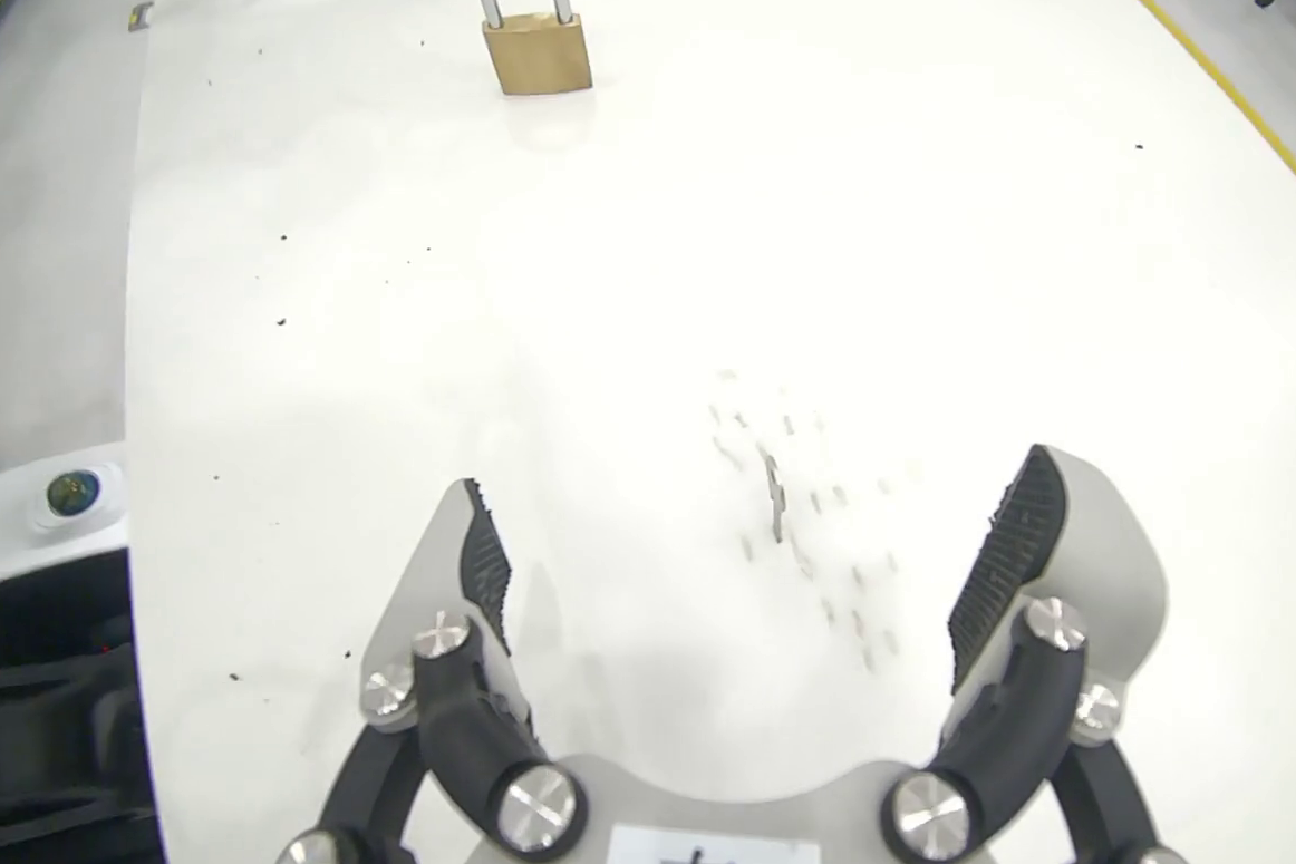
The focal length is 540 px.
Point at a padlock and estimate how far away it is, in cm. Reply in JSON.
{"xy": [537, 42], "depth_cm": 24.1}
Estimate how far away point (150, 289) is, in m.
0.22
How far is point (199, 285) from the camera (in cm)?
21.9
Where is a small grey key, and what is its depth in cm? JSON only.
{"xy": [779, 508], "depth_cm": 19.1}
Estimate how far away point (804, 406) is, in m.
0.20
